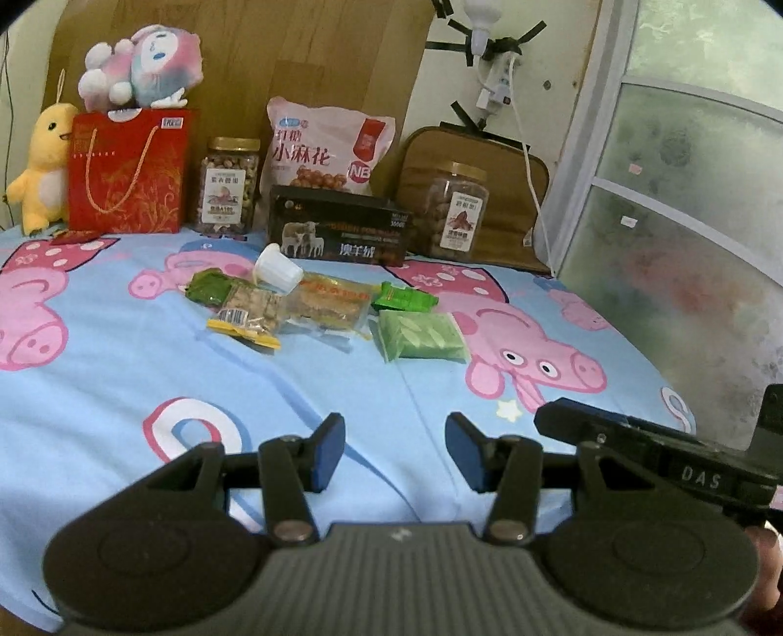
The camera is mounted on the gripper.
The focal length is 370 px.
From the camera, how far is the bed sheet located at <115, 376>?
21.1 centimeters or so.

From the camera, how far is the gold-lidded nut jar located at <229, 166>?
46.8 centimeters or so.

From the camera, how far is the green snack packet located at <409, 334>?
33.0 centimeters or so.

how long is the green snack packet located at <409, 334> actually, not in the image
8.3 centimeters.

